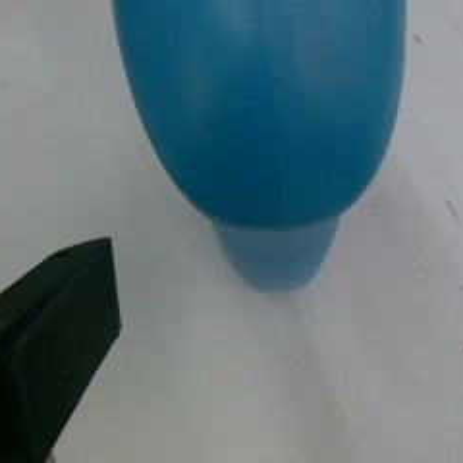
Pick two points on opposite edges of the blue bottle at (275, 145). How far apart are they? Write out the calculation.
Real size ≈ 4.3 cm
Endpoints: (153, 145), (386, 145)
Size in pixels = 386 - 153 = 233 px
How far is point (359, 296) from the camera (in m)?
0.218
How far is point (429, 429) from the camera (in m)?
0.202
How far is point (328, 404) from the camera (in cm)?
20.6
